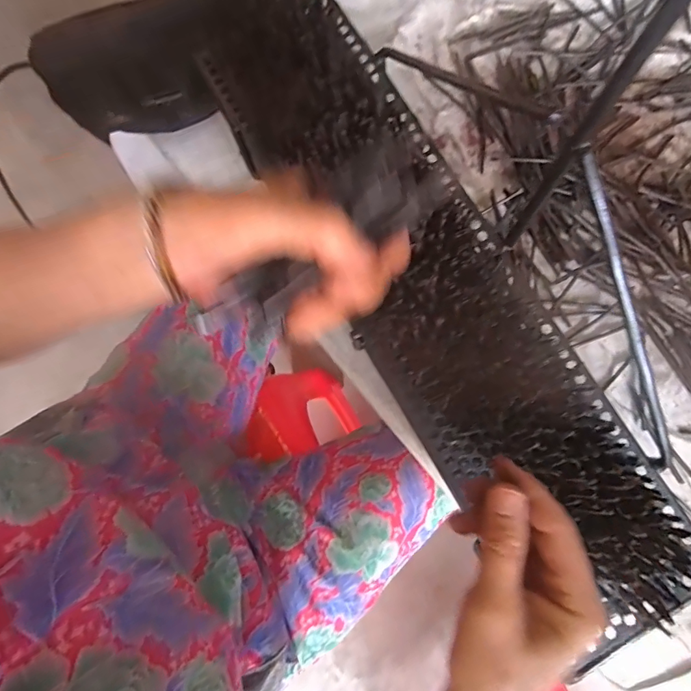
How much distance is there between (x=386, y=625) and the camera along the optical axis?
3.151 feet

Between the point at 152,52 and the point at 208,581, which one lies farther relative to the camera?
the point at 152,52

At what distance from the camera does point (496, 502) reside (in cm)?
21.5

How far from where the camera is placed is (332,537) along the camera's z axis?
1.414 ft

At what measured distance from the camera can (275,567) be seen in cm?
41.0

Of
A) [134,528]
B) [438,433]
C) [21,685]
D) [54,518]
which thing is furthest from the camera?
[438,433]

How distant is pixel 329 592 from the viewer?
42.9 cm

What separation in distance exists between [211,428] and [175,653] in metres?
0.256

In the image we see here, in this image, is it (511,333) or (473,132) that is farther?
(473,132)

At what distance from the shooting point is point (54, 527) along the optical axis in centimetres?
25.7

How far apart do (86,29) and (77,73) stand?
0.043 metres

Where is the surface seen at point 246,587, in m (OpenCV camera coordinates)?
(-0.079, 0.198, 0.366)

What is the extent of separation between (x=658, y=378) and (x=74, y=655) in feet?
1.603

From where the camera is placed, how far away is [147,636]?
252mm

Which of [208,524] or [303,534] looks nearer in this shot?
[208,524]

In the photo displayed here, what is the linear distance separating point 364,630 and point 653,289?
0.933 metres

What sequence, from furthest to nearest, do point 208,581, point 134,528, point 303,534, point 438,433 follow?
point 303,534
point 438,433
point 208,581
point 134,528

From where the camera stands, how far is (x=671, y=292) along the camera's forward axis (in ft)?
1.354

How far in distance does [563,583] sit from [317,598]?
292 mm

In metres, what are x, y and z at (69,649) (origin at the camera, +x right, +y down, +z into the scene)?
(-0.133, 0.149, 0.226)

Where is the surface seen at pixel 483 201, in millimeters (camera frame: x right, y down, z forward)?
(147, -152, 444)

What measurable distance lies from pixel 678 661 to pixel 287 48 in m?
0.627

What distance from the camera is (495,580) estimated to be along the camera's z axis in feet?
0.678
